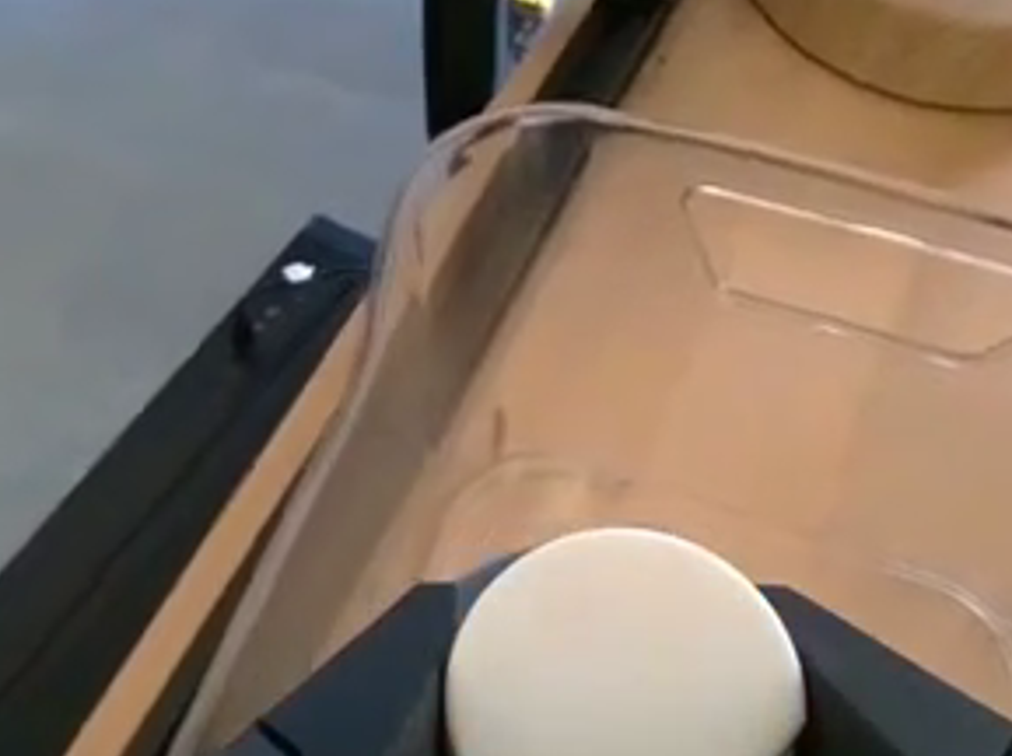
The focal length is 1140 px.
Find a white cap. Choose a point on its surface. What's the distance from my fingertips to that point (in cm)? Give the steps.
Where the fingertips would meet: at (595, 636), depth ≈ 11.0 cm
White cap: at (625, 659), depth ≈ 8.5 cm
Forward = object depth − fingertip depth = 8.5 − 11.0 = -2.5 cm
Right of the fingertips ≈ 0.0 cm
Down from the fingertips ≈ -0.2 cm
Total distance = √(forward² + right² + down²) = √((-2.5)² + 0.0² + (-0.2)²) = 2.5 cm
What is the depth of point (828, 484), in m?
0.291
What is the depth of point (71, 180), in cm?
145.5
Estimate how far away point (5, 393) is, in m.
1.287
